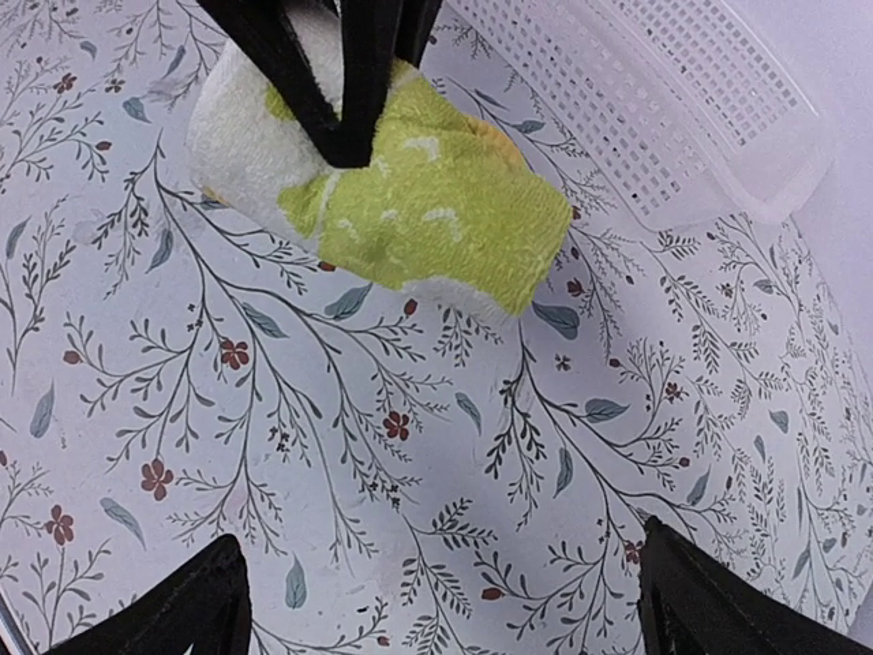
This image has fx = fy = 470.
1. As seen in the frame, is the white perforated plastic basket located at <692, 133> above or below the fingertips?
Above.
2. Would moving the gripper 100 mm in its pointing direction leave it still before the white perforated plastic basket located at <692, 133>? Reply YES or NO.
YES.
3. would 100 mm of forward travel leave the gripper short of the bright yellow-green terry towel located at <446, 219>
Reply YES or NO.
NO.
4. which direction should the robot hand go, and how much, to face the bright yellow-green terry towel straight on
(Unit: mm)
Right by 1 mm and up by 60 mm.
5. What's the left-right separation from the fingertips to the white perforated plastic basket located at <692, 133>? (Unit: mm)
Right by 132 mm.
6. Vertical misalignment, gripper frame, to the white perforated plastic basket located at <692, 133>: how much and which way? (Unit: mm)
Up by 91 mm.
